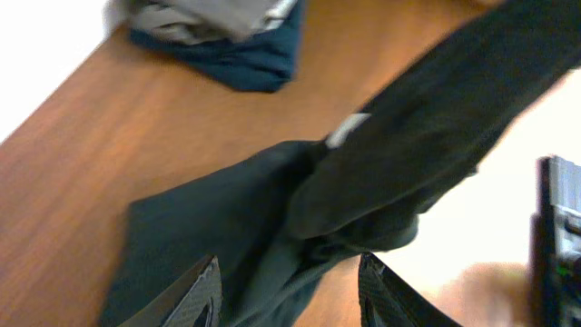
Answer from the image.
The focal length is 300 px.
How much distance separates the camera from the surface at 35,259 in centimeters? Looks like 32.7 centimeters.
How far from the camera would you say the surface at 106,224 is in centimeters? It's roughly 35.3 centimeters from the lens.
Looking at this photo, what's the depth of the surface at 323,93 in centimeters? Around 48.2 centimeters.
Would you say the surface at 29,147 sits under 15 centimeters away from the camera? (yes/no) no
